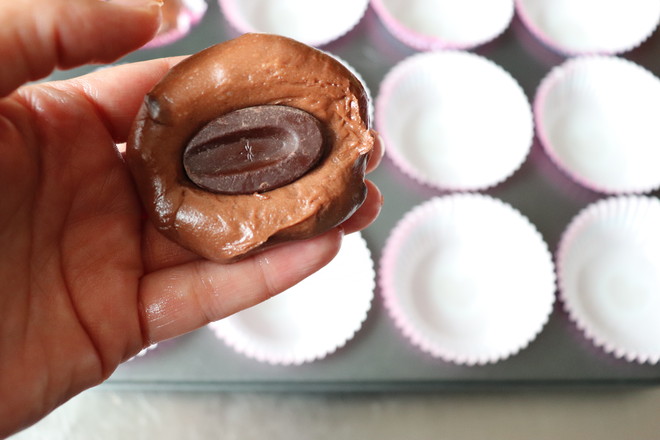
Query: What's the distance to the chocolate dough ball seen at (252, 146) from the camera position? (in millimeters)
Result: roughly 189 mm
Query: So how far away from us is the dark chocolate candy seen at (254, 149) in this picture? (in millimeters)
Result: roughly 189 mm
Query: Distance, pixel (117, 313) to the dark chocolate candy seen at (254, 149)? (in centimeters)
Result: roughly 5.1 cm
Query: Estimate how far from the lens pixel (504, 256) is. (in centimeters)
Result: roughly 26.0 cm
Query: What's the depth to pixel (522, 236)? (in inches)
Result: roughly 10.0 in
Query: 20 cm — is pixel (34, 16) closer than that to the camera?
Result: yes
